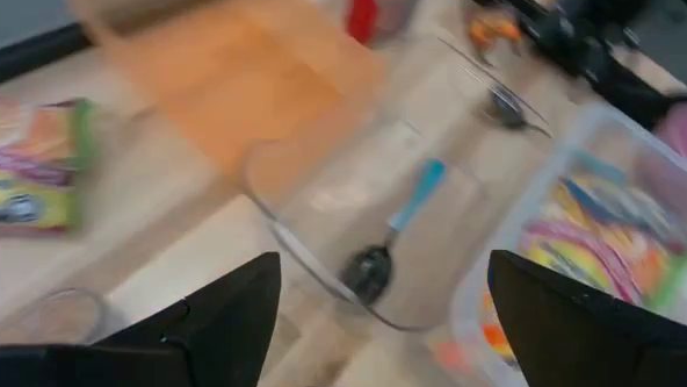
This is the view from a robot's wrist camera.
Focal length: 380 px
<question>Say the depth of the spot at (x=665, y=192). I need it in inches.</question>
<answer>About 12 inches.</answer>
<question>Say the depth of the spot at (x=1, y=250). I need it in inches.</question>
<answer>About 12 inches.</answer>
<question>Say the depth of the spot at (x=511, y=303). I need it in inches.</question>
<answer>About 4 inches.</answer>
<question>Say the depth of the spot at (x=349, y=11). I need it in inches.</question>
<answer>About 19 inches.</answer>
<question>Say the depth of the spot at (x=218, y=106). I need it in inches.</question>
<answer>About 16 inches.</answer>
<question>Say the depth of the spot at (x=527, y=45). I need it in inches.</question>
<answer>About 23 inches.</answer>
